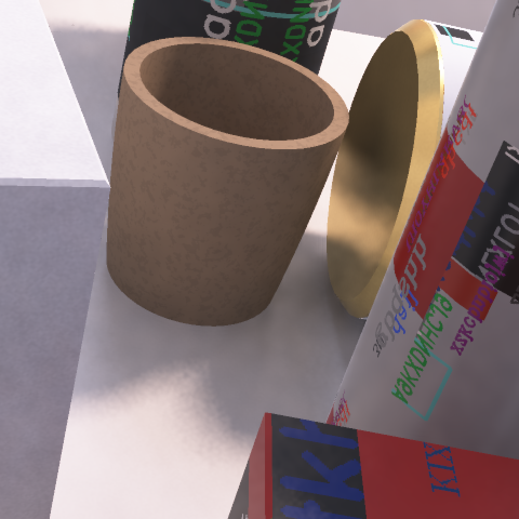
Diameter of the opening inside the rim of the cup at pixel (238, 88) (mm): 52 mm
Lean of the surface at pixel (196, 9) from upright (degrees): 0°
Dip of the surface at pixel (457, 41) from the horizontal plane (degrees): 4°
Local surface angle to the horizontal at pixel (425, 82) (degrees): 51°
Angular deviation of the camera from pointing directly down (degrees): 56°
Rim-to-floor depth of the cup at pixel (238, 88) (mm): 58 mm
